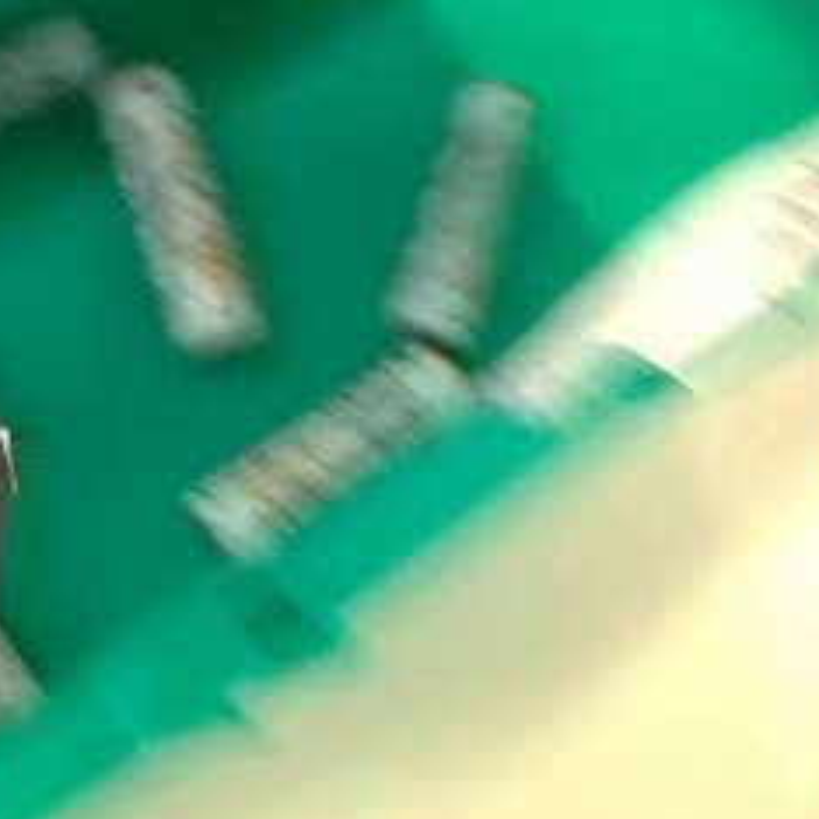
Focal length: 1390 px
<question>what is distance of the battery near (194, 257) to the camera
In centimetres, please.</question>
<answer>I'd estimate 22.2 centimetres.</answer>
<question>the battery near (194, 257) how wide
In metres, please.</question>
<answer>It's about 0.014 metres across.</answer>
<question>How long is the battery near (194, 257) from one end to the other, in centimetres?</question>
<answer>I'd say 5.2 centimetres.</answer>
